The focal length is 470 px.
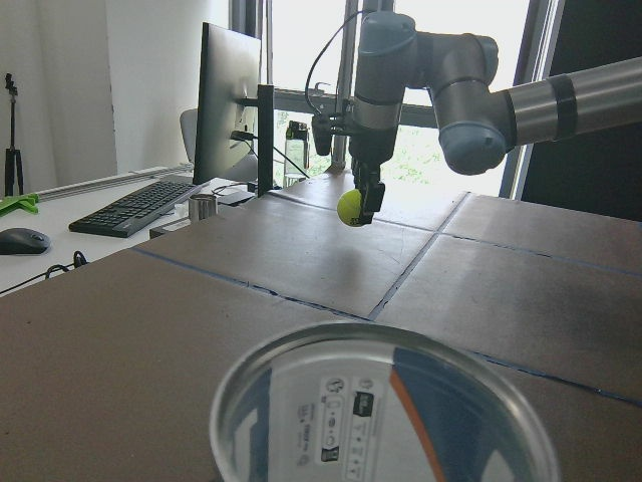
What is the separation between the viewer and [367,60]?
0.62 meters

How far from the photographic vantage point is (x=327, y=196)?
1112 millimetres

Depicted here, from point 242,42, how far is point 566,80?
2.481 feet

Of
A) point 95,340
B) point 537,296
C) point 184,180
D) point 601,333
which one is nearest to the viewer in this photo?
point 95,340

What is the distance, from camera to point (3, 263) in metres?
0.86

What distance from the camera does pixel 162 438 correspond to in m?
0.38

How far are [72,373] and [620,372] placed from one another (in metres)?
0.57

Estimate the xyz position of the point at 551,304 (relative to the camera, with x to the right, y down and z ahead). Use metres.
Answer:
(0.322, 0.086, 0.655)

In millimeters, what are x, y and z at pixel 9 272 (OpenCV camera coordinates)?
(-556, 51, 828)

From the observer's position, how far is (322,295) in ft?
2.06

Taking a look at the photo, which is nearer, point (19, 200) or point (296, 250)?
point (296, 250)

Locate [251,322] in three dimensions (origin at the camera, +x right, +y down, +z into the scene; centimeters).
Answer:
(-8.3, 9.3, 55.2)

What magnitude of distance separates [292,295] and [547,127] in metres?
0.40

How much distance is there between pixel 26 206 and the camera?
114.1 cm

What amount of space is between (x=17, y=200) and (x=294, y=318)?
949 mm

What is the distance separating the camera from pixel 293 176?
4.556ft

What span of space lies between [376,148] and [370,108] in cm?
6.3

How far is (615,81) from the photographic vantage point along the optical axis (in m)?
0.58

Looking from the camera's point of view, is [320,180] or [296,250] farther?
[320,180]

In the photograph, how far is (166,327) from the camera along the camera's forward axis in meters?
0.53

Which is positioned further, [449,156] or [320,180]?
[320,180]

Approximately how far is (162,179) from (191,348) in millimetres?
1074

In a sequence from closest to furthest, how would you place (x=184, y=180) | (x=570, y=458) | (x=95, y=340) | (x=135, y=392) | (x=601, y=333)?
(x=570, y=458)
(x=135, y=392)
(x=95, y=340)
(x=601, y=333)
(x=184, y=180)
